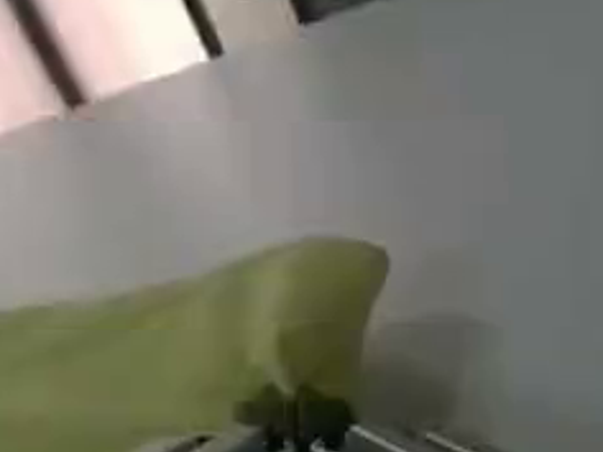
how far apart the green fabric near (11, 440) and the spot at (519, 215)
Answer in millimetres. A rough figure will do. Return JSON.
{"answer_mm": 202}
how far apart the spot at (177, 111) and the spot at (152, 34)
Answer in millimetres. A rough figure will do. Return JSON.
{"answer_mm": 1414}
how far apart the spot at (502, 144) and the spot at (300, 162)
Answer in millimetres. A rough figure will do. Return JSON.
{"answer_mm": 105}
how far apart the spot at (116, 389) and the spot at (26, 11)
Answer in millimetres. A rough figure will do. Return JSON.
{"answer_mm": 1795}
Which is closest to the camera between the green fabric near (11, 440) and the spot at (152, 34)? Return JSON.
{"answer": "green fabric near (11, 440)"}
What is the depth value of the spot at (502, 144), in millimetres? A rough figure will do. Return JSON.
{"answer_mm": 356}
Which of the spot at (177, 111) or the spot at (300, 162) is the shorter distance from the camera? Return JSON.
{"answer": "spot at (300, 162)"}
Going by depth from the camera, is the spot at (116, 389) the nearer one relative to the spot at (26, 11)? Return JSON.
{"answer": true}
